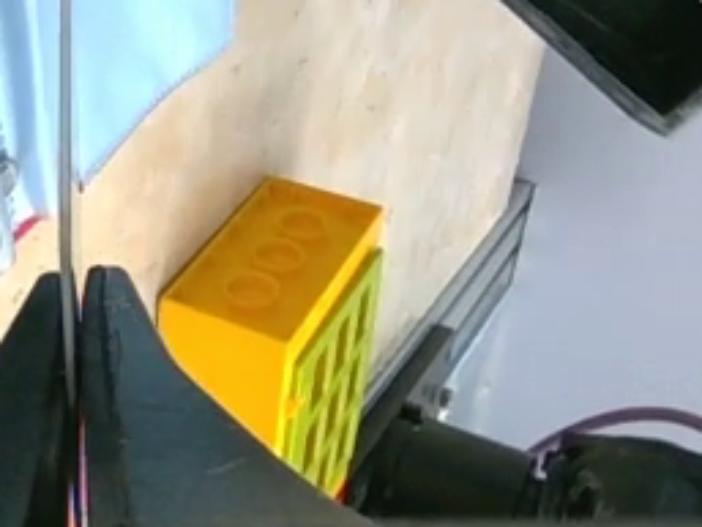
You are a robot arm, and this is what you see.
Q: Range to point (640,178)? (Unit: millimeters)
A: That's 784 mm.
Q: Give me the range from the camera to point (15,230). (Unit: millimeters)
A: About 189 mm from the camera.
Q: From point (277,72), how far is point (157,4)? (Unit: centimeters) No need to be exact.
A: Best guess: 10 cm.
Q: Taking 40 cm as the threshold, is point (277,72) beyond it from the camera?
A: no
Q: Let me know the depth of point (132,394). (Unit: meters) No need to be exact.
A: The camera is 0.10 m from point (132,394).
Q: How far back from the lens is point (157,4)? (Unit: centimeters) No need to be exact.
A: The depth is 20 cm.
